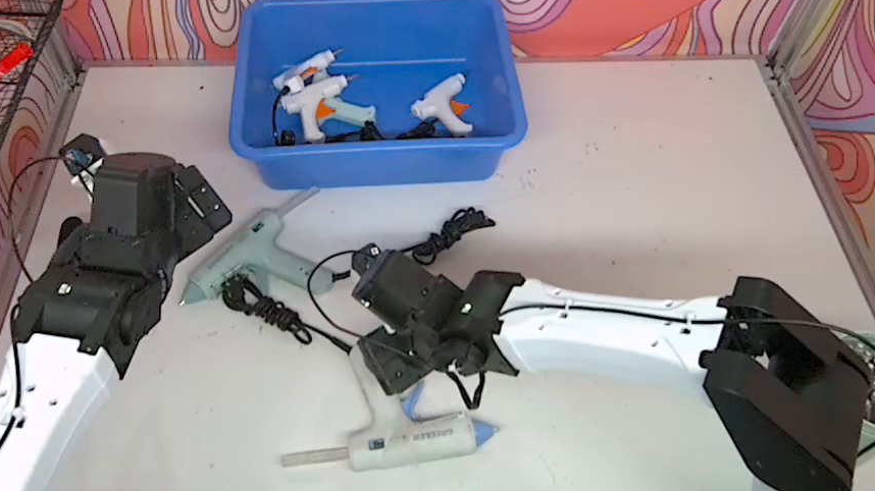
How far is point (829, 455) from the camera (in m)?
0.468
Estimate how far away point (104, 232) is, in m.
0.569
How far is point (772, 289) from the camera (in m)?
0.502
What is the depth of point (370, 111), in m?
1.125
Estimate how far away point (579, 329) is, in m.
0.579
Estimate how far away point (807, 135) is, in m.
1.194
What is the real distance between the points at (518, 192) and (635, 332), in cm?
54.3
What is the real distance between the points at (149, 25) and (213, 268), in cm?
46.5
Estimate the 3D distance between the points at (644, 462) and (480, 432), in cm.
18.8
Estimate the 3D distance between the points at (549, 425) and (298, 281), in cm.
34.7
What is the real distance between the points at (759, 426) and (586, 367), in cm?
13.2
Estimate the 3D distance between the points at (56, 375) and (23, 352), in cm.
3.3
